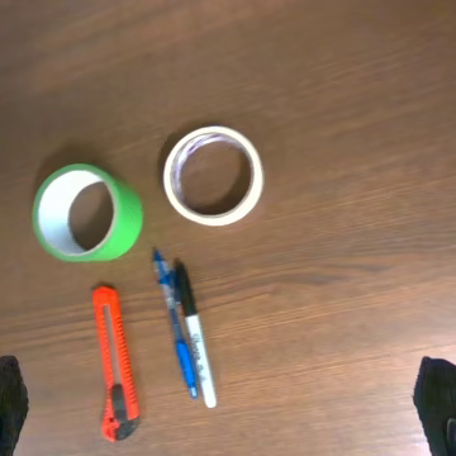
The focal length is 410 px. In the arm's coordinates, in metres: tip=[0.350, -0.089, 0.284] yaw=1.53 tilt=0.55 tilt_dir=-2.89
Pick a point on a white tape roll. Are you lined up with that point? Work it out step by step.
White tape roll: at (209, 134)
Going straight down, the gripper lands at: (281, 295)
Error right in the picture ≈ -0.065 m
Error up in the picture ≈ 0.152 m
Picture right, in the arm's axes = (cos(yaw), sin(yaw)) = (cos(1.53), sin(1.53)) = (0.041, 0.999)
Picture up, in the arm's axes = (-sin(yaw), cos(yaw)) = (-0.999, 0.041)
Move = error right × picture right + error up × picture up = -0.065 × (0.041, 0.999) + 0.152 × (-0.999, 0.041) = (-0.155, -0.059) m
Target = tip + move = (0.350, -0.089) + (-0.155, -0.059) = (0.195, -0.148) m
Length of the move = √((-0.155)² + (-0.059)²) = 0.166 m
Lined up (within 0.02 m)? 0.166 ≥ 0.02, so no
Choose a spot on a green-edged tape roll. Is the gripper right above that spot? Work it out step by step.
Green-edged tape roll: at (74, 177)
Going straight down, the gripper lands at: (281, 295)
Error right in the picture ≈ -0.196 m
Error up in the picture ≈ 0.112 m
Picture right, in the arm's axes = (cos(yaw), sin(yaw)) = (cos(1.53), sin(1.53)) = (0.041, 0.999)
Picture up, in the arm's axes = (-sin(yaw), cos(yaw)) = (-0.999, 0.041)
Move = error right × picture right + error up × picture up = -0.196 × (0.041, 0.999) + 0.112 × (-0.999, 0.041) = (-0.120, -0.191) m
Target = tip + move = (0.350, -0.089) + (-0.120, -0.191) = (0.230, -0.280) m
Length of the move = √((-0.120)² + (-0.191)²) = 0.226 m
Lined up (within 0.02 m)? 0.226 ≥ 0.02, so no
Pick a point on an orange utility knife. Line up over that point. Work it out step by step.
Orange utility knife: at (119, 423)
Going straight down, the gripper lands at: (281, 295)
Error right in the picture ≈ -0.155 m
Error up in the picture ≈ -0.123 m
Picture right, in the arm's axes = (cos(yaw), sin(yaw)) = (cos(1.53), sin(1.53)) = (0.041, 0.999)
Picture up, in the arm's axes = (-sin(yaw), cos(yaw)) = (-0.999, 0.041)
Move = error right × picture right + error up × picture up = -0.155 × (0.041, 0.999) + (-0.123) × (-0.999, 0.041) = (0.117, -0.160) m
Target = tip + move = (0.350, -0.089) + (0.117, -0.160) = (0.467, -0.249) m
Length of the move = √(0.117² + (-0.160)²) = 0.198 m
Lined up to begin with (within 0.02 m)? 0.198 ≥ 0.02, so no
